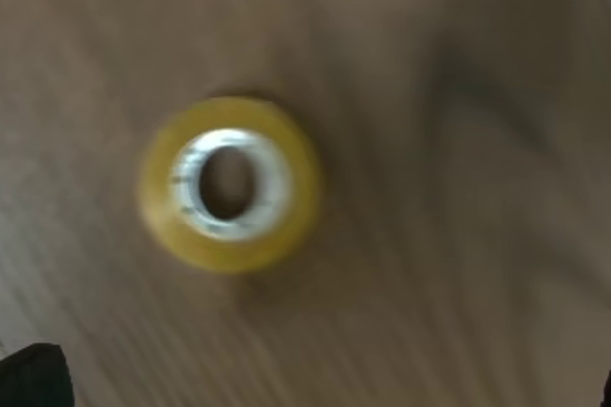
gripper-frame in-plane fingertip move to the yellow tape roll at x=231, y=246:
Left by 32 mm, then down by 31 mm.
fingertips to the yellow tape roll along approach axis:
87 mm.
